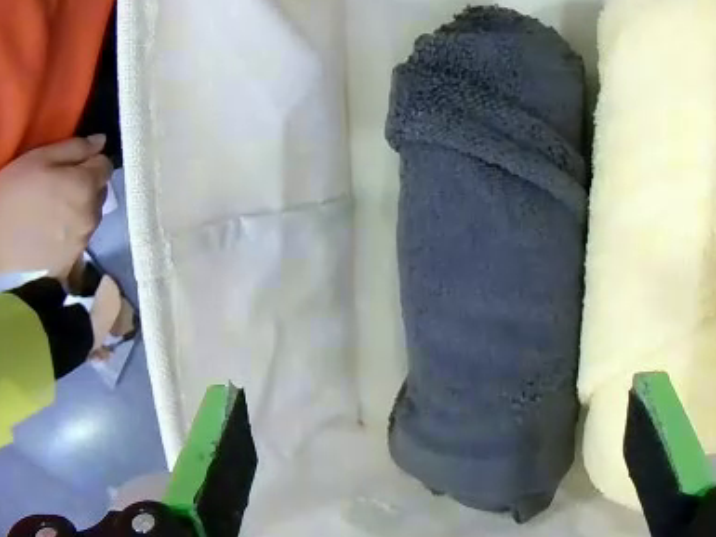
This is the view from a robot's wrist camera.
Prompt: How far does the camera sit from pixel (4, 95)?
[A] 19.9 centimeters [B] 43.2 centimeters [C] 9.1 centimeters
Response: B

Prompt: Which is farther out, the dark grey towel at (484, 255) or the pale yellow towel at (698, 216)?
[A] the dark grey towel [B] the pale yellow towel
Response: A

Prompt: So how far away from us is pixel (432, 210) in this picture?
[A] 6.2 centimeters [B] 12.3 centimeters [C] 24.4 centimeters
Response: C

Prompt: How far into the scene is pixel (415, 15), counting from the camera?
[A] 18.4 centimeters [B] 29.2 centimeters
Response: B

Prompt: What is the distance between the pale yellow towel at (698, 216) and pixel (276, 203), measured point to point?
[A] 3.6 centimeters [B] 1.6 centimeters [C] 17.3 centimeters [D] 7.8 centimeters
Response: C

